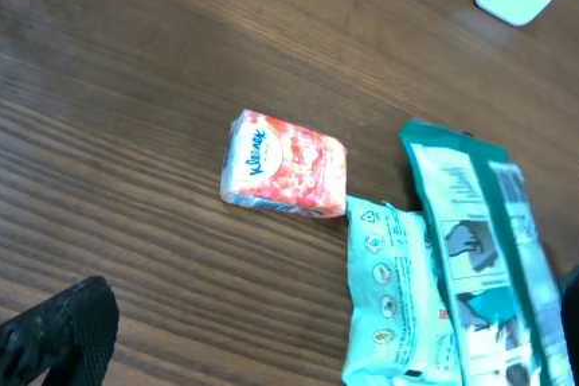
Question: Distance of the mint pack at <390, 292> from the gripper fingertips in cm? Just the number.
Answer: 16.7

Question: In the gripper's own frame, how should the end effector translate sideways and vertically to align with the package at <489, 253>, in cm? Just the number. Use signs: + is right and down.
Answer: [9.7, 11.7]

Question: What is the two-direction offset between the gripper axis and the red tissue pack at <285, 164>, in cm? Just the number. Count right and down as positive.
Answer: [-3.3, 5.1]

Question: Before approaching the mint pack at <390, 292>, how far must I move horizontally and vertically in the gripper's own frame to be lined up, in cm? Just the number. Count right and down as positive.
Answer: [2.8, 11.5]

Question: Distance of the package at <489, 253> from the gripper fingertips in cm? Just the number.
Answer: 21.6

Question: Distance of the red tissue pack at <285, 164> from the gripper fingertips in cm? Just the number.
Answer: 16.5

